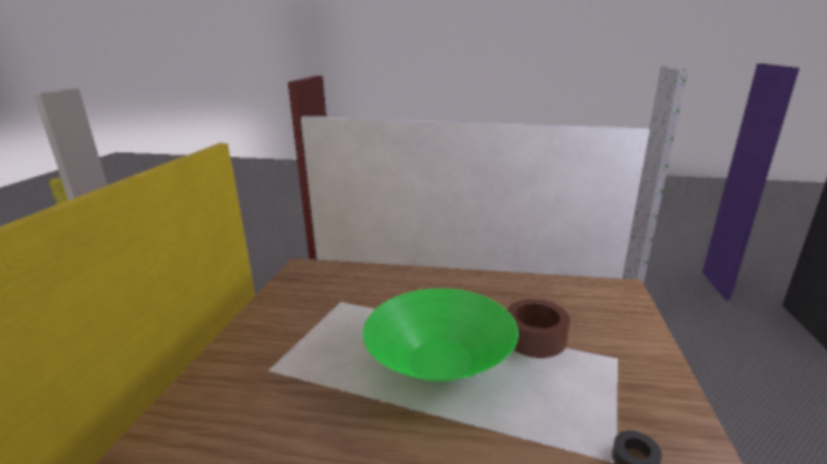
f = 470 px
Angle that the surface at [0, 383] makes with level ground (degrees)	90 degrees
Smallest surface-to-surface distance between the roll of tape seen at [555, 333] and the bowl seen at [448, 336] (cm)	2.0 cm
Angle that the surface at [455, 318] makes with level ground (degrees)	43 degrees
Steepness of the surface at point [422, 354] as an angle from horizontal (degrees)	1 degree
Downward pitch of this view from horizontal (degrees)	23 degrees
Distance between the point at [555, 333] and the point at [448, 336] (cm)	18.0 cm
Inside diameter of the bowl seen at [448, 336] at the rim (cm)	23.6 cm
